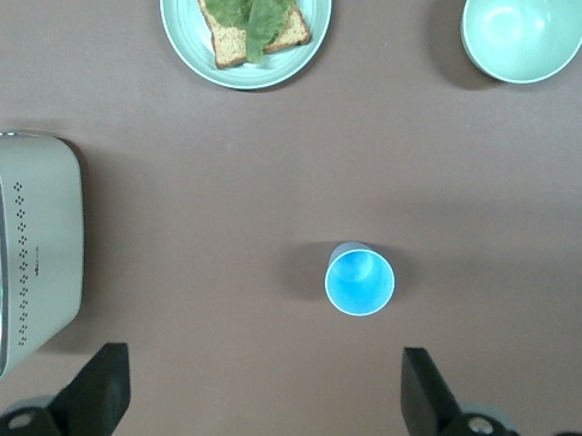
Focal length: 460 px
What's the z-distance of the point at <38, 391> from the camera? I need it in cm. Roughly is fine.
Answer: 65 cm from the camera.
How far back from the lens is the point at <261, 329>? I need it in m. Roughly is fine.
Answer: Estimated at 0.62 m.
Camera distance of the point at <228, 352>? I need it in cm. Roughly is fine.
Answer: Approximately 63 cm.
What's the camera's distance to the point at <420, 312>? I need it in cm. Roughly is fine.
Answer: Estimated at 61 cm.
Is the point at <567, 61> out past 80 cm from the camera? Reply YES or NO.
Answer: NO
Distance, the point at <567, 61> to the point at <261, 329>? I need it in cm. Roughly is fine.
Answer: 49 cm or so.
